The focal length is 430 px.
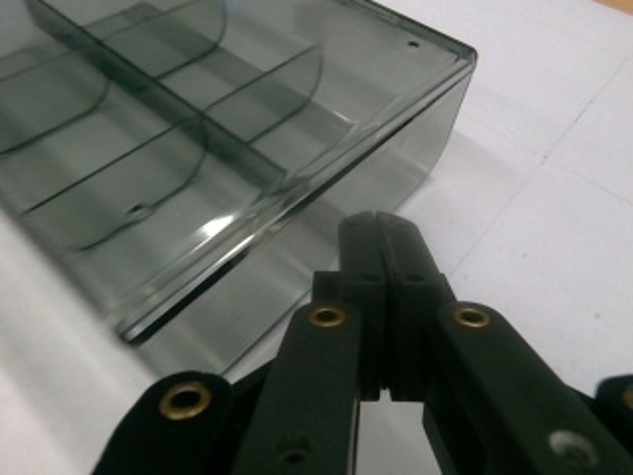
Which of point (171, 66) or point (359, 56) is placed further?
point (171, 66)

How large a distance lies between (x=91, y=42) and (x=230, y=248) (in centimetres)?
13.1

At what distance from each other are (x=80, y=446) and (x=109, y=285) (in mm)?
44

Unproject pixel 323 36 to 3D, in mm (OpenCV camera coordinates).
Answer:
(3, -79, 168)

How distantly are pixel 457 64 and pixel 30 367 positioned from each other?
14.6 cm

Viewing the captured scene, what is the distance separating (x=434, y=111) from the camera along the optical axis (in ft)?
0.395

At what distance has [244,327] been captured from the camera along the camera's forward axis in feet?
0.358

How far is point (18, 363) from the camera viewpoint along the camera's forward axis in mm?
119

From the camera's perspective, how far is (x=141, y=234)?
5.64 inches

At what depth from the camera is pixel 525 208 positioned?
154mm

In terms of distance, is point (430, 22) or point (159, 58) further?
point (430, 22)

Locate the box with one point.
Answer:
[218,149]

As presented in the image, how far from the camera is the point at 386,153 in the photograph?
0.367 feet

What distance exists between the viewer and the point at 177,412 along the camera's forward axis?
5.6 cm

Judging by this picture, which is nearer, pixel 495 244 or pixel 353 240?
pixel 353 240

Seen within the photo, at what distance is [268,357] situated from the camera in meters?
0.107

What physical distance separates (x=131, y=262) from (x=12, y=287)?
0.110 feet

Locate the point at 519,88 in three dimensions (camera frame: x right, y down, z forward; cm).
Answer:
(9.6, -7.1, 19.7)
